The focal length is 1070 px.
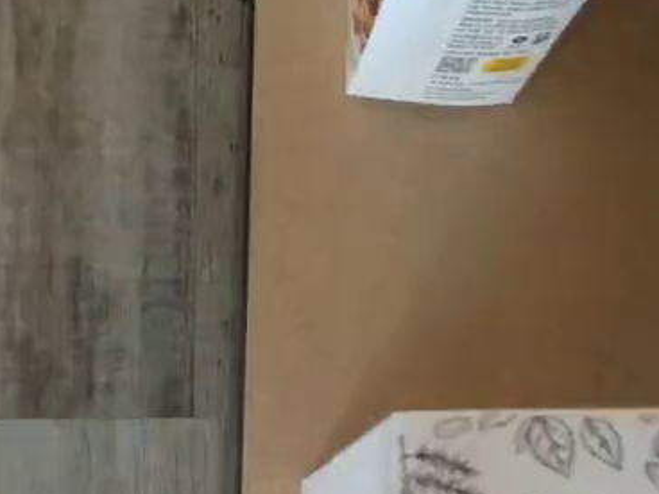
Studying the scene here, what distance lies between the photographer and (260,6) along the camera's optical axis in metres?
0.377

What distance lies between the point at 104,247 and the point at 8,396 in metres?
0.067

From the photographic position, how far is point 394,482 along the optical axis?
0.160m

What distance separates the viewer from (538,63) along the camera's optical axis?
345mm

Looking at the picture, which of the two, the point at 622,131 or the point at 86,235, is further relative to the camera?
the point at 86,235

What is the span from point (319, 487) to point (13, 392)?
0.571ft

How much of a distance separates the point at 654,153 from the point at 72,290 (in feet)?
0.723

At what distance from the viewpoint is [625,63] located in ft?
1.263

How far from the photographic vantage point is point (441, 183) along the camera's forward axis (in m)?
0.365

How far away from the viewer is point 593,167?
0.373m

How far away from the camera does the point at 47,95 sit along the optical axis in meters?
0.436

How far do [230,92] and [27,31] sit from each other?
0.085 metres

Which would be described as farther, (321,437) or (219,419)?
(219,419)

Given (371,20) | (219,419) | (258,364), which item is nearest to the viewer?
(371,20)

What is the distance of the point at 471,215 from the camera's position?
1.192ft

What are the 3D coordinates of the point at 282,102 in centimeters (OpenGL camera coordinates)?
(-1.6, 4.9, -36.7)

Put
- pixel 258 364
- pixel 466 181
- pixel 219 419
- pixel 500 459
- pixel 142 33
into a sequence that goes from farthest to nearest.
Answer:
1. pixel 142 33
2. pixel 219 419
3. pixel 466 181
4. pixel 258 364
5. pixel 500 459

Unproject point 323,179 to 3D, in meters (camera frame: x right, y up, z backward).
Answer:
(-0.002, 0.022, -0.361)

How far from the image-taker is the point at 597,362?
0.355 meters

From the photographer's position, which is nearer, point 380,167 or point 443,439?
point 443,439

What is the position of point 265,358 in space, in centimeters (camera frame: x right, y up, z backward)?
(-2.0, -3.6, -34.4)

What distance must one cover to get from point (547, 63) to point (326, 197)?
9.3cm

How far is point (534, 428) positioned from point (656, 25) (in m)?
0.267
